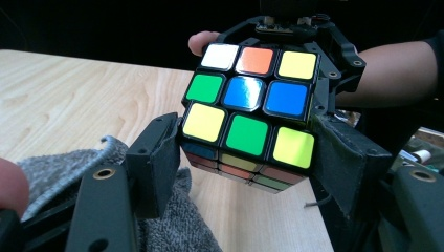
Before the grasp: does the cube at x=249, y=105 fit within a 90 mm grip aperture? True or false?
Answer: True.
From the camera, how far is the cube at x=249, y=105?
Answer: 108 mm.
